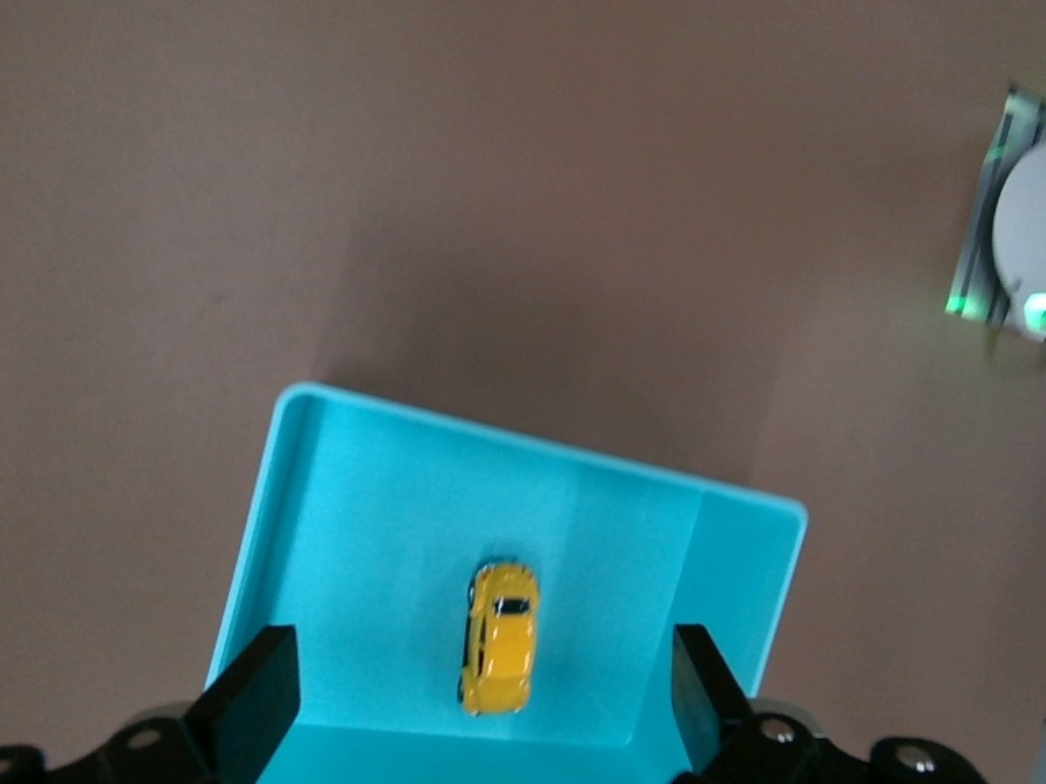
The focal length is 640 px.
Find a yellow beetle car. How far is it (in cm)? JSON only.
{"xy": [502, 588], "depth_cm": 40.6}
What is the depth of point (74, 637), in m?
0.365
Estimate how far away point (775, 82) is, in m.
0.468
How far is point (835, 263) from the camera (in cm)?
50.2
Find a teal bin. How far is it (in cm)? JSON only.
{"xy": [383, 498], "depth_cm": 40.6}
